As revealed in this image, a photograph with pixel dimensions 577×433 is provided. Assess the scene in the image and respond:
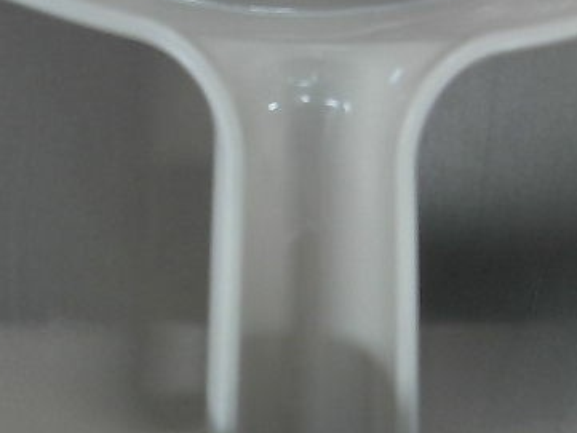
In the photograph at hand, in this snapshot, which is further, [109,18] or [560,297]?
[560,297]

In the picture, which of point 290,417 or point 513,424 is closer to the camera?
point 290,417

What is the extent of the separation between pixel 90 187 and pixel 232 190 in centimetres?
7.0

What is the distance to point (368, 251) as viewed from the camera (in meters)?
0.135

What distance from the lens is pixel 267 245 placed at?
0.133 meters

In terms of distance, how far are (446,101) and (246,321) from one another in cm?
9.1

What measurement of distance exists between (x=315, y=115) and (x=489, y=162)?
7.6 cm

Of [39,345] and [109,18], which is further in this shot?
[39,345]

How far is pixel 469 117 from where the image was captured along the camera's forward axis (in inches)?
7.59

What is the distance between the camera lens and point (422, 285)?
200mm

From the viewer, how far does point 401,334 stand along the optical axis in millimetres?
131

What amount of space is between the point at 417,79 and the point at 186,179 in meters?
0.073

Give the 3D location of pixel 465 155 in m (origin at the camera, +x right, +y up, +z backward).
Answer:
(0.045, 0.016, -0.195)

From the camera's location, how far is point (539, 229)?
201 mm

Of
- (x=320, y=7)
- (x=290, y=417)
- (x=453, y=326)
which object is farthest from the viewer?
(x=453, y=326)

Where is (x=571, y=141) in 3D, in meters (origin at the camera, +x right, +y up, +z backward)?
(0.073, 0.019, -0.197)

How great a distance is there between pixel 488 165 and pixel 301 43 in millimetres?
80

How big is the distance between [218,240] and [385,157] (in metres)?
0.033

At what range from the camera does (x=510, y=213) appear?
0.200m

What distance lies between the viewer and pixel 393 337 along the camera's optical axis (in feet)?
0.430

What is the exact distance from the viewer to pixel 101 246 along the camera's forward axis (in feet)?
0.619

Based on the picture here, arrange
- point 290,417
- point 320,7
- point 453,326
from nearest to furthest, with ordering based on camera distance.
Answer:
point 290,417 < point 320,7 < point 453,326

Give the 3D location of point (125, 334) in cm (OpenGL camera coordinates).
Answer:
(-4.3, -3.1, -19.4)
